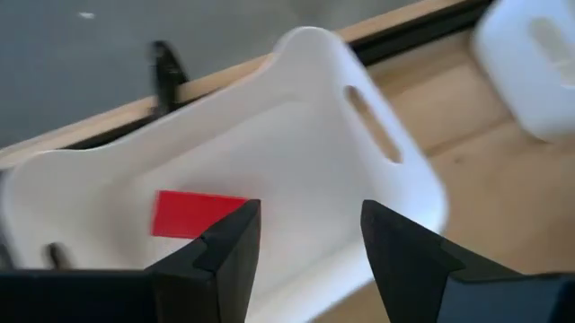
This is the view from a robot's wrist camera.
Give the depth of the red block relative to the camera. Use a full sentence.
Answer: The depth at the red block is 7.6 in.
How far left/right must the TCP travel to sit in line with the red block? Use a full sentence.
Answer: The arm's lateral step to align the jaws with the red block is 3.1 in left.
